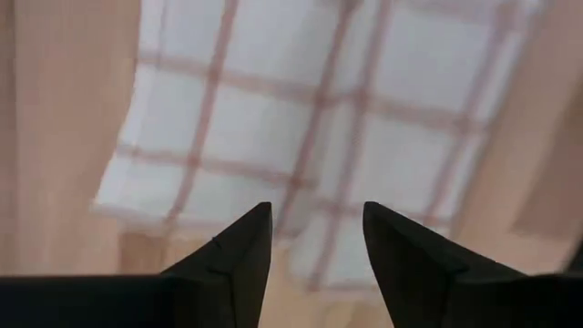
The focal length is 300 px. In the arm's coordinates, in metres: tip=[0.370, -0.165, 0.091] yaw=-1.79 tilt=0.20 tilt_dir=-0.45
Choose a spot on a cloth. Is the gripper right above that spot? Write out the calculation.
Cloth: at (314, 107)
Spot straight below the gripper: (303, 174)
Gap right in the picture ~ 0.008 m
Gap up in the picture ~ 0.044 m
Picture right, in the arm's axes = (cos(yaw), sin(yaw)) = (cos(-1.79), sin(-1.79)) = (-0.217, -0.976)
Picture up, in the arm's axes = (-sin(yaw), cos(yaw)) = (0.976, -0.217)
Move = gap right * picture right + gap up * picture up = 0.008 * (-0.217, -0.976) + 0.044 * (0.976, -0.217) = (0.041, -0.017) m
New position = tip + move = (0.370, -0.165) + (0.041, -0.017) = (0.411, -0.182) m
Distance to move = sqrt(0.041**2 + (-0.017)**2) = 0.044 m
Lined up (within 0.02 m)? 0.044 >= 0.02, so no
